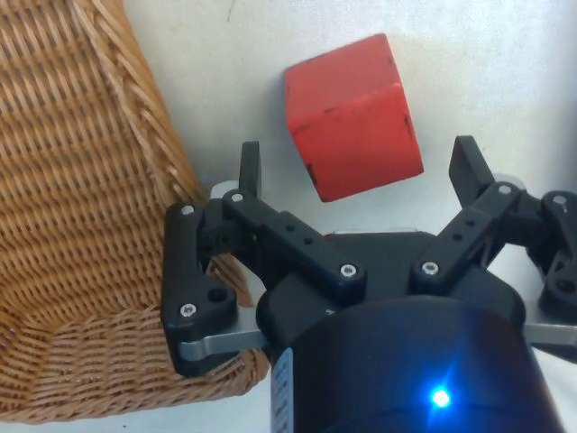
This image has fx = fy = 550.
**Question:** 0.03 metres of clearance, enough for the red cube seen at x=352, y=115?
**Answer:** No

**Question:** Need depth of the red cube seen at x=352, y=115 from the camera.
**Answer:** 219 millimetres

